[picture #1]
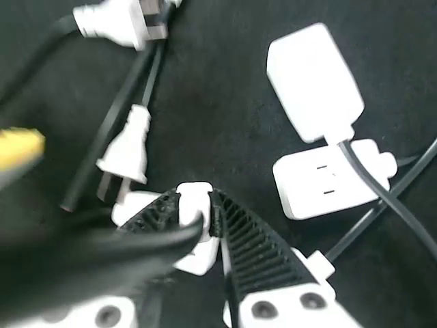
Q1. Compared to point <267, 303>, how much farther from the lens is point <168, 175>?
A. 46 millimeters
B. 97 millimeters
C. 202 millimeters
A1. B

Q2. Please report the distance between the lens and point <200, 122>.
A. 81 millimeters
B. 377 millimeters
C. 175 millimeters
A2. C

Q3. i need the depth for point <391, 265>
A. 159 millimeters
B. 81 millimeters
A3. A

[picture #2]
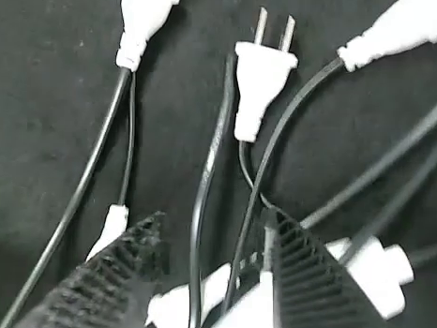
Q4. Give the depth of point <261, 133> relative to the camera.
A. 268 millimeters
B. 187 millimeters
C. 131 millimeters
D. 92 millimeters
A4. B

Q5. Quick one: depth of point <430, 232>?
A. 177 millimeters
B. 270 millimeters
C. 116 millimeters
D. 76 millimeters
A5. A

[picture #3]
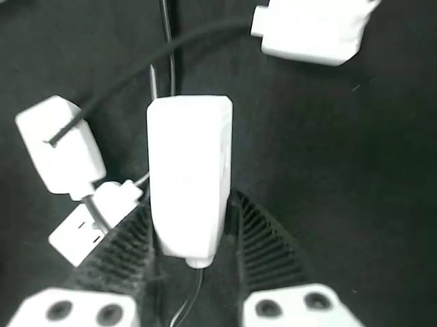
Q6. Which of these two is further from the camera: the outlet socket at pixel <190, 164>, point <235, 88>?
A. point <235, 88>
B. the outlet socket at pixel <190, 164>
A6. A

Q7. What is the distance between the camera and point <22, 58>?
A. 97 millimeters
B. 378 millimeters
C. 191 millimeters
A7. C

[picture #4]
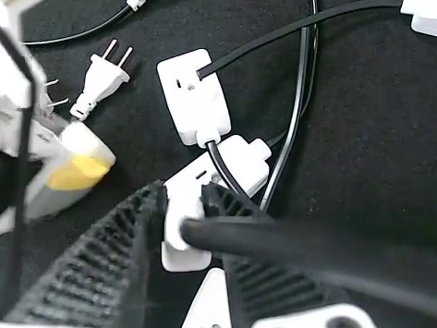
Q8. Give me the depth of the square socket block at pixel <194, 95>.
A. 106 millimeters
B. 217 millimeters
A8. B

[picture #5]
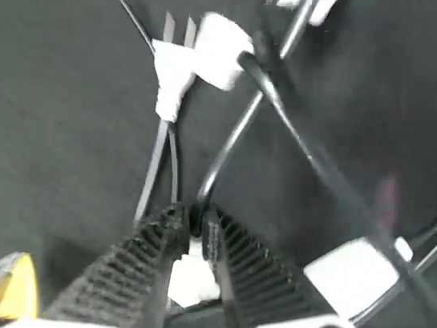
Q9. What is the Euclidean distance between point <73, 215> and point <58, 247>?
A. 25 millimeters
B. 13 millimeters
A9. A

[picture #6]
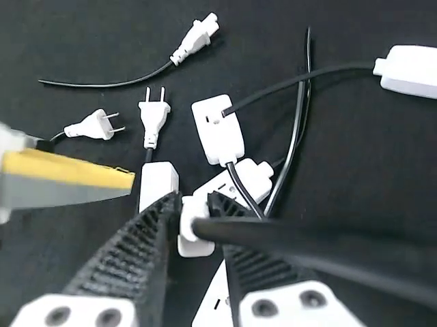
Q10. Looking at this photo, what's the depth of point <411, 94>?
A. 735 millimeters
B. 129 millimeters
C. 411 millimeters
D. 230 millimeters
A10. D

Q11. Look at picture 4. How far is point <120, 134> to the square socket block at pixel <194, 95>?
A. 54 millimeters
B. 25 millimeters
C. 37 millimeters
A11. A

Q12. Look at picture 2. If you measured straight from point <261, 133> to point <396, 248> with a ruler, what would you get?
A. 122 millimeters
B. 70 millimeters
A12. B

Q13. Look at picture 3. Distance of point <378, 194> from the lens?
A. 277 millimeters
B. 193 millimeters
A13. B

